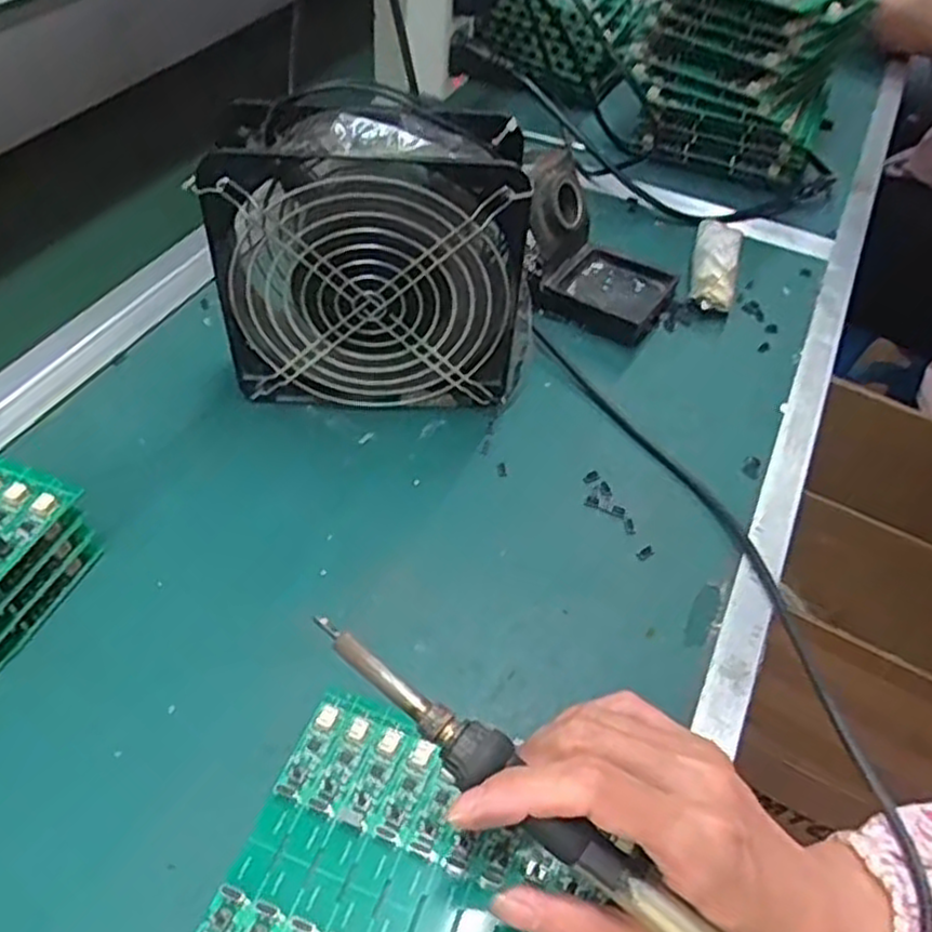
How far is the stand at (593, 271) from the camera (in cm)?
49.8
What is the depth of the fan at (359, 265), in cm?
40.9
